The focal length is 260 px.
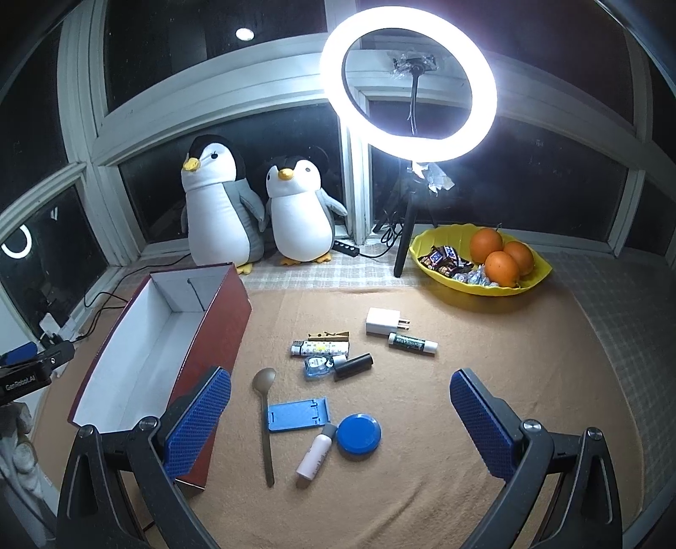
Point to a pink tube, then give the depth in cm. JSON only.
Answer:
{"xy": [316, 454], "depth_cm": 24.4}

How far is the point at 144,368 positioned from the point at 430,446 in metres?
0.451

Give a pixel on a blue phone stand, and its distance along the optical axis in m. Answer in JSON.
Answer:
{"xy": [298, 414], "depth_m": 0.294}

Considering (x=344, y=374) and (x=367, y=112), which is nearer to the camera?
(x=344, y=374)

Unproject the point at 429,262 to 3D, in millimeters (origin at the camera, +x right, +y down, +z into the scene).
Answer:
(166, -56, 459)

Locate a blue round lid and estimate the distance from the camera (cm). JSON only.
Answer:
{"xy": [359, 433], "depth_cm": 26.2}

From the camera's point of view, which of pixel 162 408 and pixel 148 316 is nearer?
pixel 162 408

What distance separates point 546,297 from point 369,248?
40.3 centimetres

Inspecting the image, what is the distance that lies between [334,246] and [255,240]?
175mm

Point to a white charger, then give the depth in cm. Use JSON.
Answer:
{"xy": [382, 322], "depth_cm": 37.5}

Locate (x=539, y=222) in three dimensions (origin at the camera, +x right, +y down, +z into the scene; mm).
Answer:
(553, -196, 542)

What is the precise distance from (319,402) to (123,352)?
1.034ft

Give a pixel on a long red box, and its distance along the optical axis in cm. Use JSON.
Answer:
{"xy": [220, 330], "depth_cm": 32.3}

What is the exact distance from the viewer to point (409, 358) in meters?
0.350

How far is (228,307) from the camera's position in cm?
35.6

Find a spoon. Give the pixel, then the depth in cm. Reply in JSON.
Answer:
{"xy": [265, 418], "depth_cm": 29.4}

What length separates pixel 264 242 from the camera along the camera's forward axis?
1.808 ft

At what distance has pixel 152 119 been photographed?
14.43 inches

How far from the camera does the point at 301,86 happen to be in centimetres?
35.5

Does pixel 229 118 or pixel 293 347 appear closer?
pixel 293 347

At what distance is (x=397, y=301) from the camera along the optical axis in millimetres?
436

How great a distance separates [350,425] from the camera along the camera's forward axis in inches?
10.63

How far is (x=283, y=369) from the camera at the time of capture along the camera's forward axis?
351 millimetres
